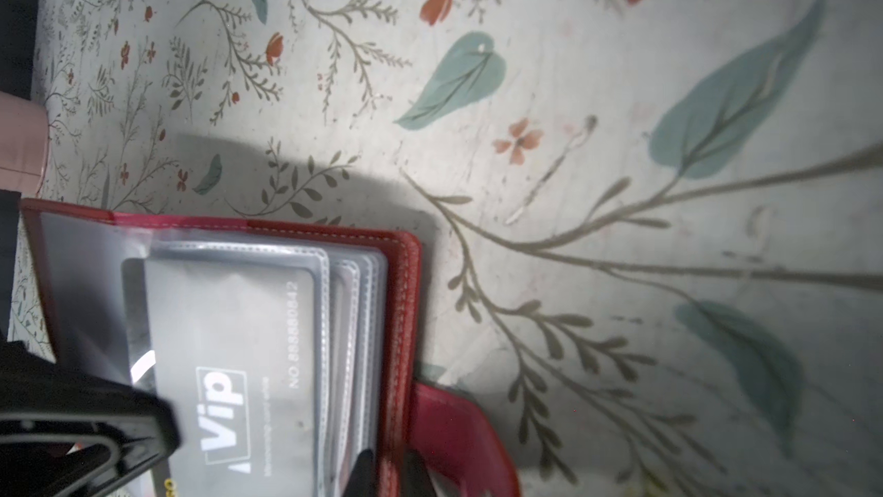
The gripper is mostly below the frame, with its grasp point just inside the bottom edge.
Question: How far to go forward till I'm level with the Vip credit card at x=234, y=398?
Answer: It's 6 mm.

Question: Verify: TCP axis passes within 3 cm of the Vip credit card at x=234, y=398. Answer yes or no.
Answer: no

